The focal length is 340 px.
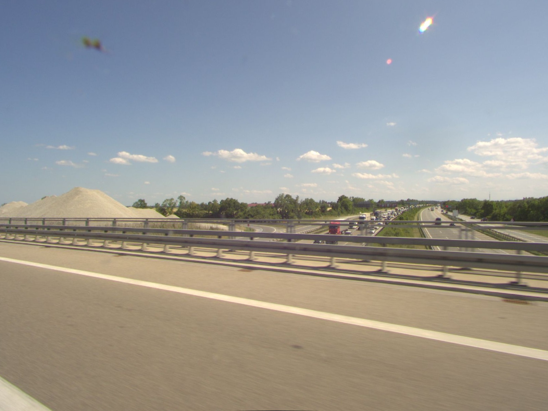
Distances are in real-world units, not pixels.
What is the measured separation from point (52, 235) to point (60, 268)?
8.85 m

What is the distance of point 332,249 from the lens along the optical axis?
8.47 meters

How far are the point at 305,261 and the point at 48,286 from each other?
6.29 metres

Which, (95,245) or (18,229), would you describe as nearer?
(95,245)

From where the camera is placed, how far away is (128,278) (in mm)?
7919

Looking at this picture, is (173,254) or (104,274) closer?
(104,274)

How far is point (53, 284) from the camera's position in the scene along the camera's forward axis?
23.9ft

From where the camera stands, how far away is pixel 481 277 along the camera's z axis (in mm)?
7373

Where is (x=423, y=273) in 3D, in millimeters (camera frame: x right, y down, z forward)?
(3494, 1531, 7804)

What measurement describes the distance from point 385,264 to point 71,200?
8414cm

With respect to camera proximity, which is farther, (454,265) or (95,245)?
(95,245)

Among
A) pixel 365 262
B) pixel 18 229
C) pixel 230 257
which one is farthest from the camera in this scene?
pixel 18 229

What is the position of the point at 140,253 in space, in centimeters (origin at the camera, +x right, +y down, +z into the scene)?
(-488, 168, 1229)

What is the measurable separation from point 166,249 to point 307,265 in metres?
5.88

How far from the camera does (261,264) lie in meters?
9.53

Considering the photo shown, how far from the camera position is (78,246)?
1478 cm

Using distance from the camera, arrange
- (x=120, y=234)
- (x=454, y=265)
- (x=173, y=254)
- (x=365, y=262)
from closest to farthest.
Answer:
(x=454, y=265), (x=365, y=262), (x=173, y=254), (x=120, y=234)

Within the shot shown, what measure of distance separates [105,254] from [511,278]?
41.9ft

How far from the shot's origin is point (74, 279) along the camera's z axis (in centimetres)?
787

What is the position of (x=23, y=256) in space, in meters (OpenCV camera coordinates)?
(-8.92, 1.75, 11.99)

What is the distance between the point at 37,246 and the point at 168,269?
10522mm

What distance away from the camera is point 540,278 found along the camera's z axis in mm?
7051

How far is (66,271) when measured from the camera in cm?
898
